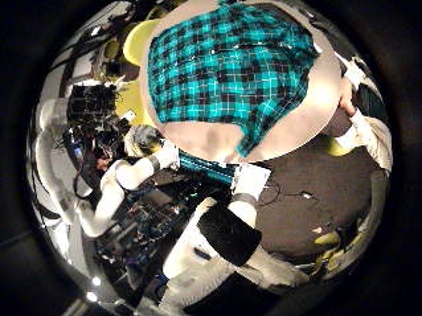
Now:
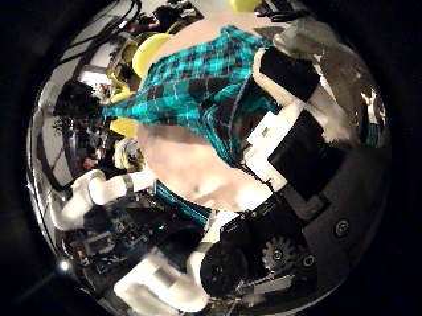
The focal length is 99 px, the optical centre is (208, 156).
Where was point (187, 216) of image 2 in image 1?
[212, 180]
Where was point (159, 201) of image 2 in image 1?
[183, 174]
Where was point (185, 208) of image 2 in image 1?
[210, 172]
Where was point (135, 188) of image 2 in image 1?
[161, 165]
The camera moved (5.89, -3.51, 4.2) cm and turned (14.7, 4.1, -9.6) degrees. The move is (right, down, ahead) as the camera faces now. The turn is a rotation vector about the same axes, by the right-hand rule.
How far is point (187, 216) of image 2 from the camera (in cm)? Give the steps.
Match in image 1: (212, 180)
Lens distortion: too large to triangulate
Depth by eye ≈ 42.4 cm
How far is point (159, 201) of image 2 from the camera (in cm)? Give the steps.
Match in image 1: (183, 174)
Lens distortion: too large to triangulate
Depth by eye ≈ 51.3 cm
